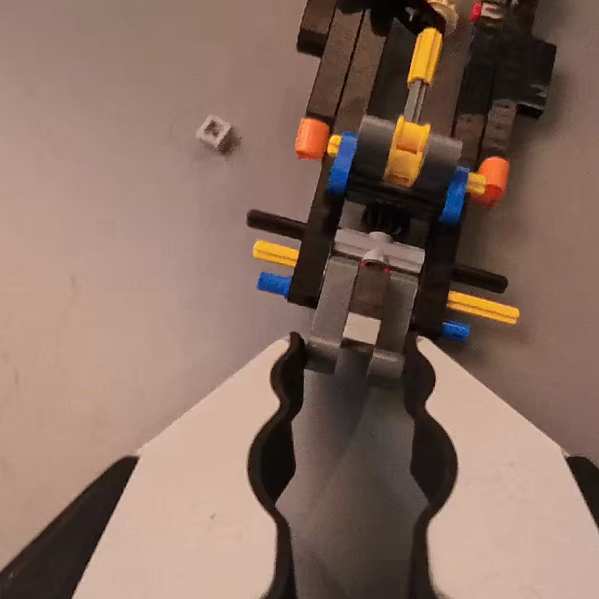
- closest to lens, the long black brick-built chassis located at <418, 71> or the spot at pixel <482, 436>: The spot at pixel <482, 436>.
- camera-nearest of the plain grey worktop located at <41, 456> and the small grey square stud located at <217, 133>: The plain grey worktop.
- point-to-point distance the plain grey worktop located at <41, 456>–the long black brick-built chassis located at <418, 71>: 150 mm.
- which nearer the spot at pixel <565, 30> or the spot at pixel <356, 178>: The spot at pixel <356, 178>.
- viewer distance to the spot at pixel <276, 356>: 120 mm.
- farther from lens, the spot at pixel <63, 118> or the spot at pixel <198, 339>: The spot at pixel <63, 118>.
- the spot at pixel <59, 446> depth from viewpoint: 166 mm.
